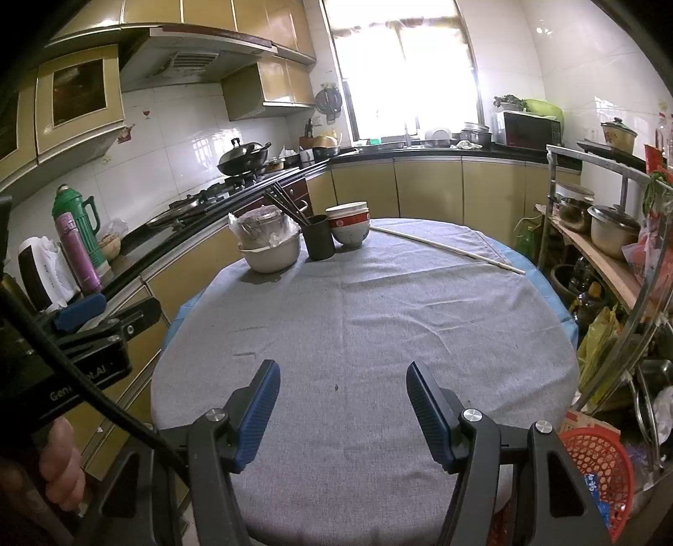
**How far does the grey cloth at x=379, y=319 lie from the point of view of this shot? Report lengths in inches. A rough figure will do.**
17 in

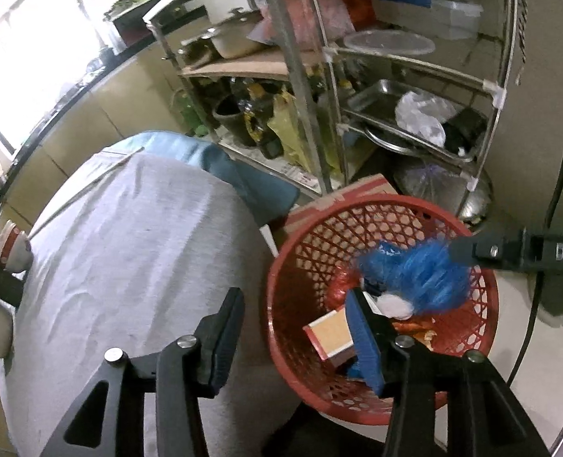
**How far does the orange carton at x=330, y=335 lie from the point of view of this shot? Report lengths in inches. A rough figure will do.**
9 in

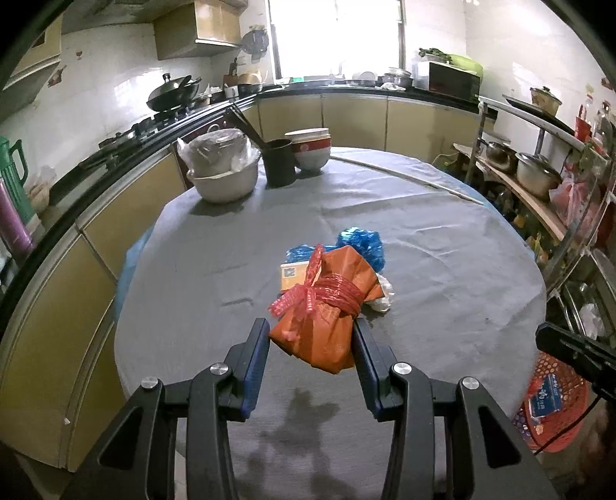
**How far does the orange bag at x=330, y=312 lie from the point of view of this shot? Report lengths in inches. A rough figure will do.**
4 in

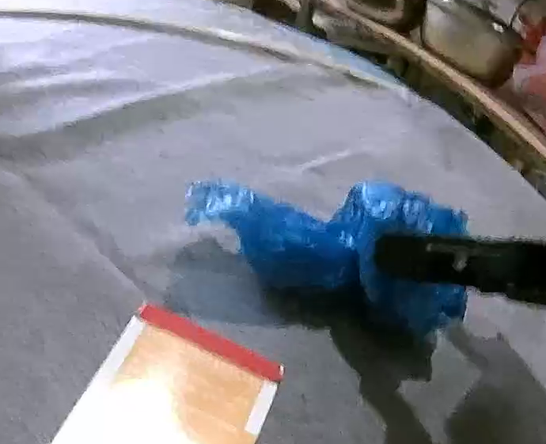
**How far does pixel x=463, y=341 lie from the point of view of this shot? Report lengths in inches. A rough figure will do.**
10 in

